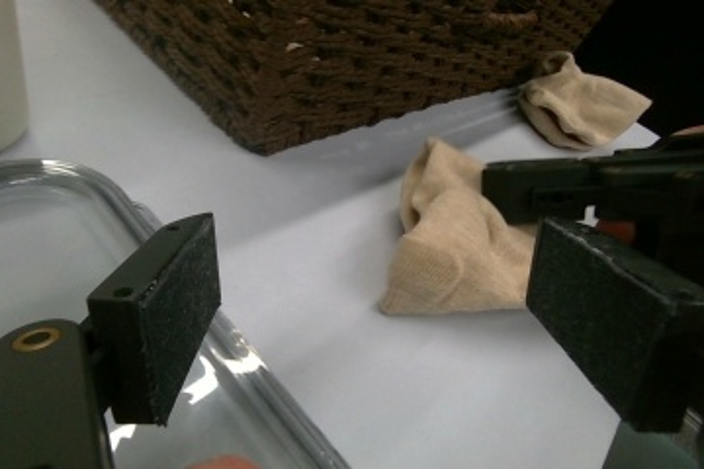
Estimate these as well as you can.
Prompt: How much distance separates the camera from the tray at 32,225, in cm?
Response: 13.8cm.

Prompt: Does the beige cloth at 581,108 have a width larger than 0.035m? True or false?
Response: true

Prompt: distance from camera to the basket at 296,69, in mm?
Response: Around 177mm.

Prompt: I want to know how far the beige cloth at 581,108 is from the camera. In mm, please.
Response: Around 310mm.

